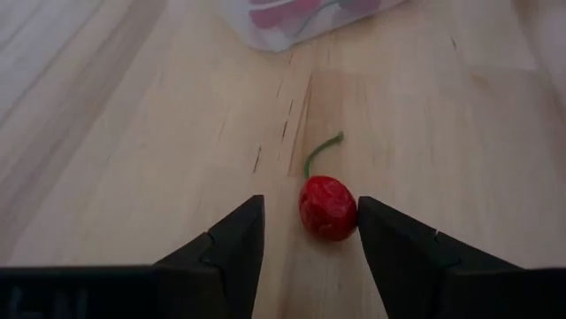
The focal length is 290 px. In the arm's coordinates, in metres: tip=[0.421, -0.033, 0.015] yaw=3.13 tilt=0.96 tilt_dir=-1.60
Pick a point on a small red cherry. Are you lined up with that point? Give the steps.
Small red cherry: at (327, 206)
Going straight down, the gripper lands at: (311, 212)
Gap right in the picture: about 0.006 m
Gap up in the picture: about 0.000 m
Picture right, in the arm's axes = (cos(yaw), sin(yaw)) = (cos(3.13), sin(3.13)) = (-1.000, 0.012)
Picture up, in the arm's axes = (-sin(yaw), cos(yaw)) = (-0.012, -1.000)
Move = gap right * picture right + gap up * picture up = 0.006 * (-1.000, 0.012) + 0.000 * (-0.012, -1.000) = (-0.006, 0.000) m
Goal = tip + move = (0.421, -0.033) + (-0.006, 0.000) = (0.415, -0.033) m
Length of the move = sqrt((-0.006)^2 + 0.000^2) = 0.006 m
Lined up (within 0.02 m)? 0.006 < 0.02, so yes
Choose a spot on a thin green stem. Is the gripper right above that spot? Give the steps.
Thin green stem: at (314, 151)
Going straight down, the gripper lands at: (311, 212)
Gap right in the picture: about 0.005 m
Gap up in the picture: about 0.039 m
Picture right, in the arm's axes = (cos(yaw), sin(yaw)) = (cos(3.13), sin(3.13)) = (-1.000, 0.012)
Picture up, in the arm's axes = (-sin(yaw), cos(yaw)) = (-0.012, -1.000)
Move = gap right * picture right + gap up * picture up = 0.005 * (-1.000, 0.012) + 0.039 * (-0.012, -1.000) = (-0.005, -0.039) m
Goal = tip + move = (0.421, -0.033) + (-0.005, -0.039) = (0.416, -0.072) m
Length of the move = sqrt((-0.005)^2 + (-0.039)^2) = 0.039 m
Lined up (within 0.02 m)? 0.039 >= 0.02, so no
